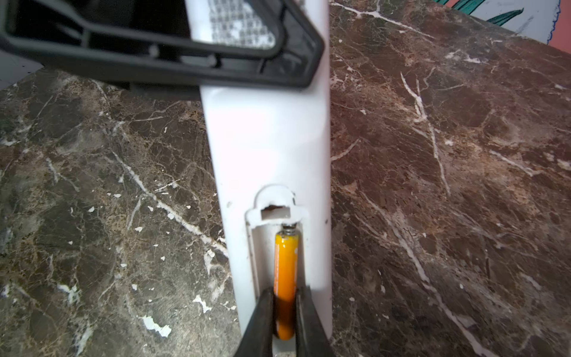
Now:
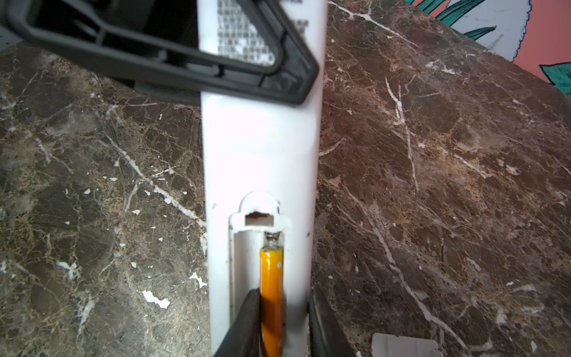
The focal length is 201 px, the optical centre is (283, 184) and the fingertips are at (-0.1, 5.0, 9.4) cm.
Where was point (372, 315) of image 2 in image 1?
[405, 346]
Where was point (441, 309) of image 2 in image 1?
[494, 339]
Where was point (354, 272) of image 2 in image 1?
[380, 293]
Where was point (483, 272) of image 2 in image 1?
[545, 291]
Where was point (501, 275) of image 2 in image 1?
[569, 295]
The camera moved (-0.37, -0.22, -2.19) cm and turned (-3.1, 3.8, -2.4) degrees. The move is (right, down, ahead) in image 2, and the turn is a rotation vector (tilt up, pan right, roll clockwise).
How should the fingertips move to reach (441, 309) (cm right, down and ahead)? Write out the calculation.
Same point in image 1: (494, 339)
Lens distortion: small, but non-square pixels can throw off triangulation
Depth ≈ 19.8 cm
Right of the camera ≈ 15.7 cm
Down from the camera ≈ 11.5 cm
From the fingertips = (right, down, depth) - fingertips = (15.7, 11.5, 19.8) - (-0.1, 5.0, 9.4) = (15.8, 6.5, 10.4) cm
Between the fingers? no
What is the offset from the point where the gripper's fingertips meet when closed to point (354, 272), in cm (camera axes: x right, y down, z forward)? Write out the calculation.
Same point in image 1: (380, 293)
Lens distortion: small
With the camera's turn undone = (380, 293) rotated by (3.1, -3.8, 2.4) degrees = (358, 280)
Parallax in y = 280 - 272 = 8 px, too small to triangulate
Depth ≈ 21.0 cm
Right of the camera ≈ 7.4 cm
Down from the camera ≈ 8.6 cm
From the fingertips = (right, down, depth) - fingertips = (7.4, 8.6, 21.0) - (-0.1, 5.0, 9.4) = (7.5, 3.6, 11.6) cm
Between the fingers? no
